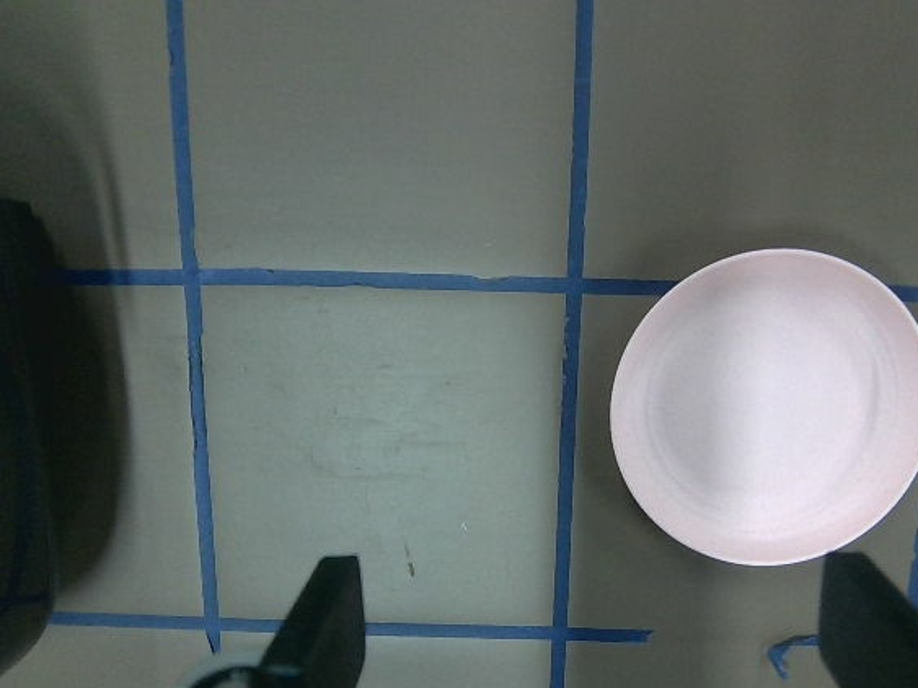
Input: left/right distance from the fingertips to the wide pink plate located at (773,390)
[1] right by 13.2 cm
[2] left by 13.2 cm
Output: [1]
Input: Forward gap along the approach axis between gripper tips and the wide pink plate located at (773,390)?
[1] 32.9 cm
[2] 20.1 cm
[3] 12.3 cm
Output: [1]
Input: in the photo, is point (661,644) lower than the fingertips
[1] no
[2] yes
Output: [2]
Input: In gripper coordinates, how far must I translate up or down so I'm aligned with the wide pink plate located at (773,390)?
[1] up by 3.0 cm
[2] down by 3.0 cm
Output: [2]
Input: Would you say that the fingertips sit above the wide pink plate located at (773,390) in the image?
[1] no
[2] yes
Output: [1]
